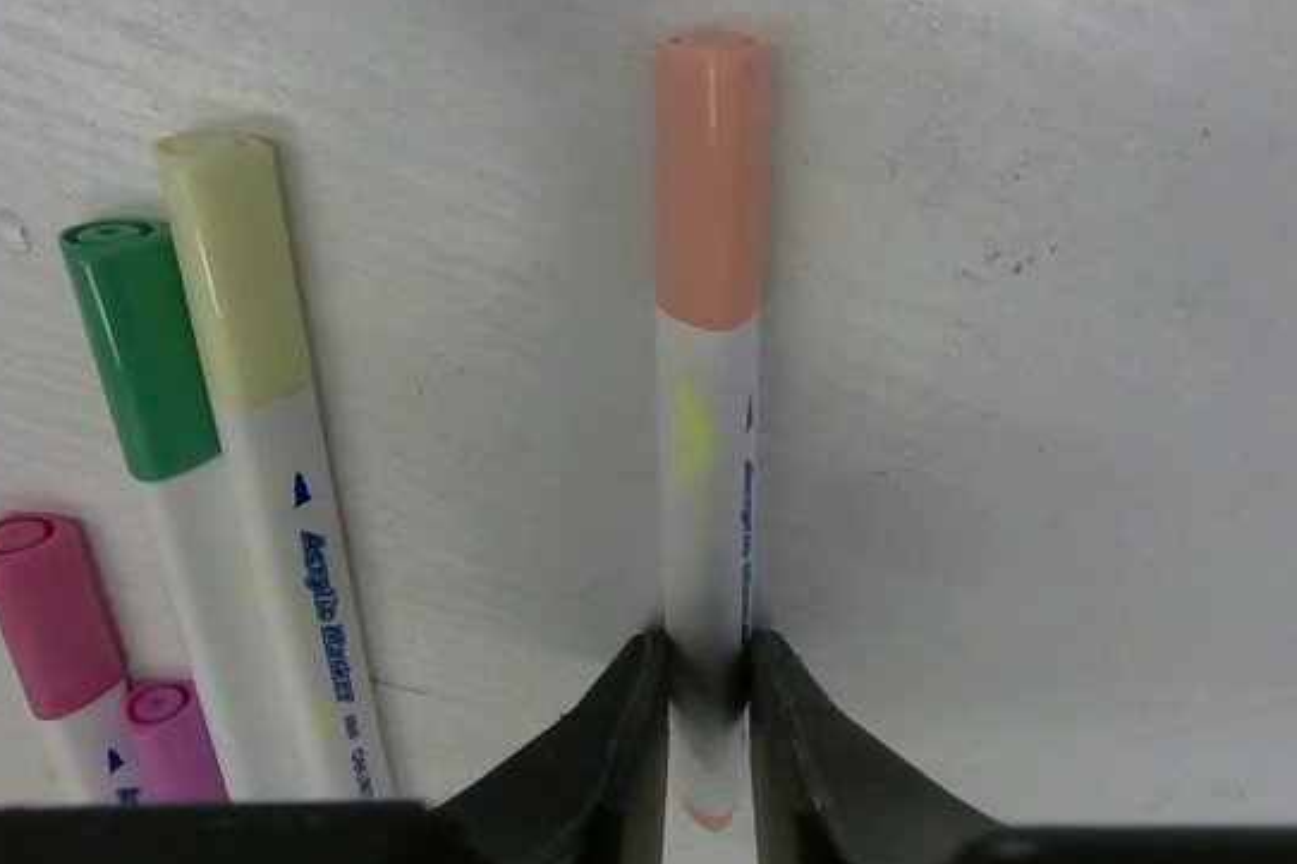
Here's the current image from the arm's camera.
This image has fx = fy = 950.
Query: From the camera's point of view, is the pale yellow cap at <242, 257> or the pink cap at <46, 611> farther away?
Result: It would be the pink cap.
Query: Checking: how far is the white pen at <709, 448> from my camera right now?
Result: Roughly 11.9 centimetres.
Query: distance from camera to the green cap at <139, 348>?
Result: That's 11.3 centimetres.
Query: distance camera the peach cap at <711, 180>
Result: 10.3 centimetres from the camera.
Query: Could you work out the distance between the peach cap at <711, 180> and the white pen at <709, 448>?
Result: Looks like 3.3 centimetres.
